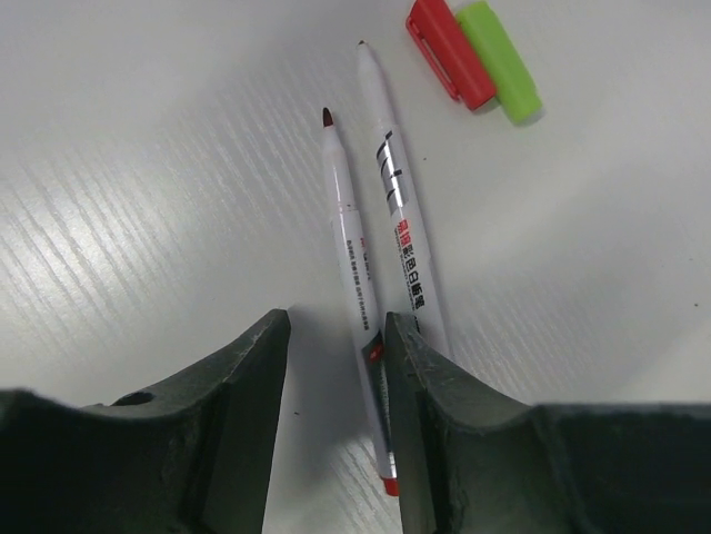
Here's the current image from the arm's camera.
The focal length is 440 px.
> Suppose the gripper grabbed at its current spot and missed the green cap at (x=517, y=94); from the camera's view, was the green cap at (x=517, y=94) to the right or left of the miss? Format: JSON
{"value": "right"}
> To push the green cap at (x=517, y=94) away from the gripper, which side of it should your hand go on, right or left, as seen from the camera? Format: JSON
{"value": "left"}
